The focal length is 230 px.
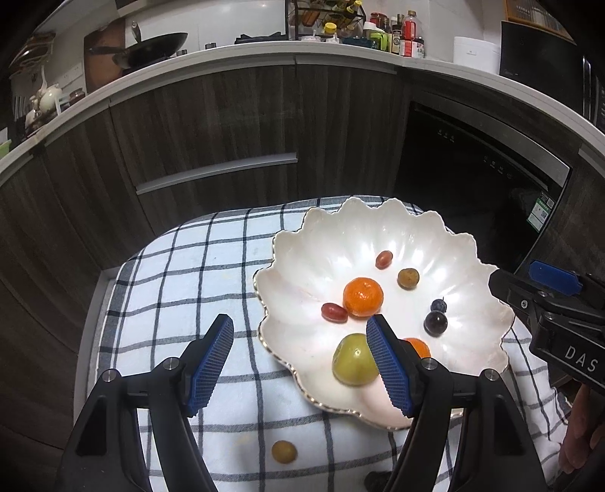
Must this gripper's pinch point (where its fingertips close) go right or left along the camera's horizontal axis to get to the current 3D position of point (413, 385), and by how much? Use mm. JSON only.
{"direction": "right", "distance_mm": 39}

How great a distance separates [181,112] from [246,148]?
25.1 cm

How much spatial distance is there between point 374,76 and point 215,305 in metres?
0.813

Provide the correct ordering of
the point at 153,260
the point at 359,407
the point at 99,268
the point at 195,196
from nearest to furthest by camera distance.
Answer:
the point at 359,407
the point at 153,260
the point at 195,196
the point at 99,268

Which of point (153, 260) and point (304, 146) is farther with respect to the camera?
point (304, 146)

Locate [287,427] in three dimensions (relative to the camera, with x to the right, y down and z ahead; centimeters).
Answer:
(-1.1, 15.9, 17.6)

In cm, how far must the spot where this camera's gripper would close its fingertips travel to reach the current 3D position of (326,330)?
12.5

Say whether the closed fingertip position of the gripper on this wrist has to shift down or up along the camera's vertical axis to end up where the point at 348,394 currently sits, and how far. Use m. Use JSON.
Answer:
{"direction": "down", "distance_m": 0.088}

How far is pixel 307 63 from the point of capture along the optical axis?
1.682ft

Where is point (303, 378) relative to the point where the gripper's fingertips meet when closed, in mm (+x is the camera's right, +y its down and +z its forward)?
(3, 58, 31)

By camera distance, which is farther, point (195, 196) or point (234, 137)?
point (195, 196)

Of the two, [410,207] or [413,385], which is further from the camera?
[410,207]

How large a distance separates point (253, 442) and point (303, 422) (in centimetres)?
5.2

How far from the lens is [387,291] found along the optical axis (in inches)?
10.82

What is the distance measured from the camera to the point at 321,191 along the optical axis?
0.876 m

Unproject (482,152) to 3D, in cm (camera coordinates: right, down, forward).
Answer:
(47.2, -27.1, 41.2)

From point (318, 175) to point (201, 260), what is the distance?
0.627 m

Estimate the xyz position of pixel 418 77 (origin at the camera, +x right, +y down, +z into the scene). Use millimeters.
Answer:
(396, -597, 518)

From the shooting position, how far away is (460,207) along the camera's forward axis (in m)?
0.559

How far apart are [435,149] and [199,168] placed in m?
0.773

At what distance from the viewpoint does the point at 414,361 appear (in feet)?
0.240

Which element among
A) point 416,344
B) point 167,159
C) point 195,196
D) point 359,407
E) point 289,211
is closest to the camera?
point 359,407

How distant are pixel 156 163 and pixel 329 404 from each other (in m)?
0.803

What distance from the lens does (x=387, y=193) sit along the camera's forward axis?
3.105 feet

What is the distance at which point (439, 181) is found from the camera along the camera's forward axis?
2.032 feet

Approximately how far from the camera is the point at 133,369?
198 mm

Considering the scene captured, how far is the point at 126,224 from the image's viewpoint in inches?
28.53
